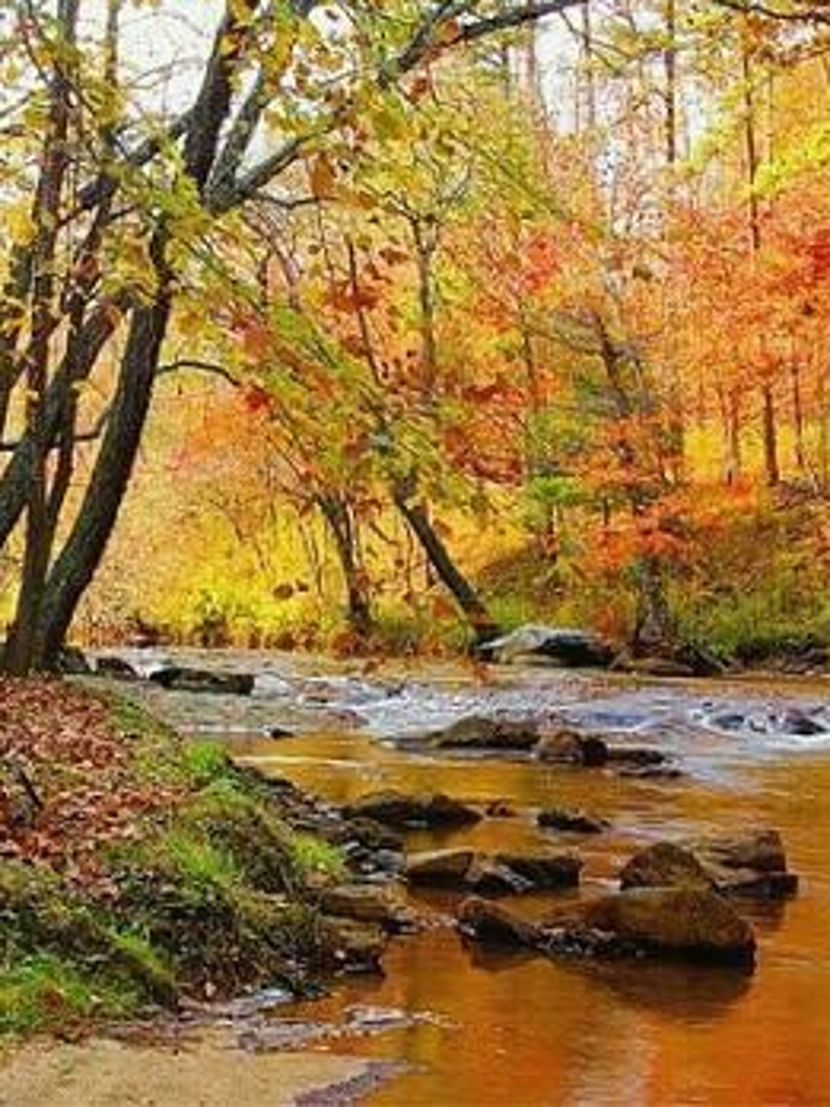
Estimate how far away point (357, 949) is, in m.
8.359
